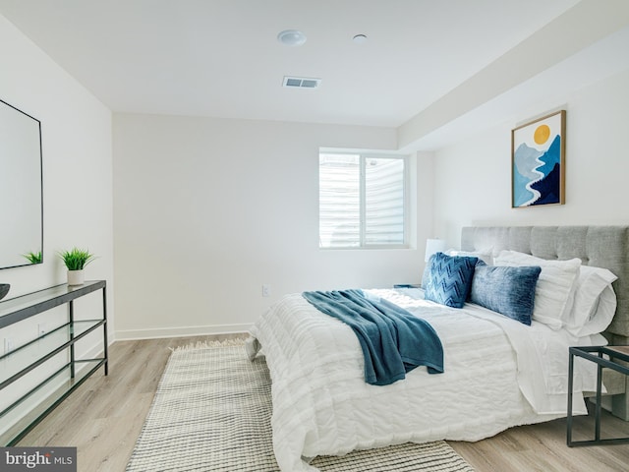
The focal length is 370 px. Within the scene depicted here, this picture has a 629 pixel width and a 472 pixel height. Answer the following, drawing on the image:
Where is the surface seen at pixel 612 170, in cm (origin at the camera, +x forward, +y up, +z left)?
(248, 44, -201)

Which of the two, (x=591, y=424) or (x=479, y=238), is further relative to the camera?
(x=479, y=238)

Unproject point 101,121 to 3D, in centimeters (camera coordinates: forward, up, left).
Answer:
(377, 117, 218)

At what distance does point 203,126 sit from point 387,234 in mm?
2676

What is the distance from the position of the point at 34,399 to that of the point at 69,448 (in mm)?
642

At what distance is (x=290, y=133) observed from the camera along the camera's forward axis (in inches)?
175

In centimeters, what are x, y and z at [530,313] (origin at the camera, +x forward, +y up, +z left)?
(243, -51, -142)

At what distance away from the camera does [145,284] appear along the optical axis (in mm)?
4137

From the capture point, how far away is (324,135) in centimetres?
455

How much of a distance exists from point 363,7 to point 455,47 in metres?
0.87

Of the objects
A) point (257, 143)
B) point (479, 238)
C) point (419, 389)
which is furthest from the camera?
point (257, 143)

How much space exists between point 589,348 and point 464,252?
5.15 ft

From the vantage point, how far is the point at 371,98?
370 cm

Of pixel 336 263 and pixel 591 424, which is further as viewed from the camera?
pixel 336 263

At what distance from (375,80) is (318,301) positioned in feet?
6.51

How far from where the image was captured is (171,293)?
13.7ft

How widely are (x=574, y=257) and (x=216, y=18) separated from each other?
2.89 metres

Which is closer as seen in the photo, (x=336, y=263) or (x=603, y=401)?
(x=603, y=401)

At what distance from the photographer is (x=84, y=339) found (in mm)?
3342

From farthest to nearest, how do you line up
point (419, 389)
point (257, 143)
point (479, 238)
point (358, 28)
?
1. point (257, 143)
2. point (479, 238)
3. point (358, 28)
4. point (419, 389)

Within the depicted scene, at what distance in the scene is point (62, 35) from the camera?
2496 mm

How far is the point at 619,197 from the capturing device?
244 centimetres

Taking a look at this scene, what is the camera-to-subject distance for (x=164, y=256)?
164 inches
